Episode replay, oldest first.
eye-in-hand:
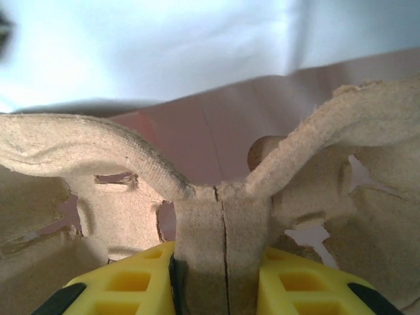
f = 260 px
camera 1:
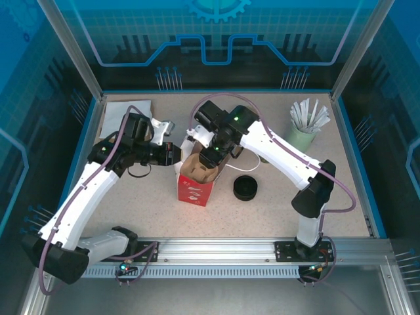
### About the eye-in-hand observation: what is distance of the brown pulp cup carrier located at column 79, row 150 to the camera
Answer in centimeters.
Around 7.4 cm.

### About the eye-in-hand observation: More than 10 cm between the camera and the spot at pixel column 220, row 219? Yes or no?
No.

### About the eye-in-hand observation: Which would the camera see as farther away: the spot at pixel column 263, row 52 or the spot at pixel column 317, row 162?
The spot at pixel column 263, row 52.

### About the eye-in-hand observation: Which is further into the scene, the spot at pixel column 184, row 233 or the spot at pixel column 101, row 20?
The spot at pixel column 101, row 20.

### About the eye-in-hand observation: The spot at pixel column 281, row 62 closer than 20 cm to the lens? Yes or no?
No.

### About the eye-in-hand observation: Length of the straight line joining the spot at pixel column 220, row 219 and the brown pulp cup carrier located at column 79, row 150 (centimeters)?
Around 4.5 cm.

